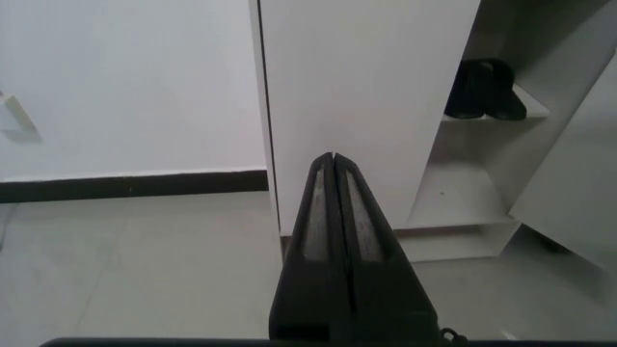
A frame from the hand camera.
Operator: Could you estimate how far point x=262, y=329 is from the camera?
Robot: 581 millimeters
Operator: What's the z-distance of point x=273, y=24 from the camera?
Robot: 318 millimeters
Operator: How far does the black slippers lie from the point of view of this shot?
Robot: 532 millimeters
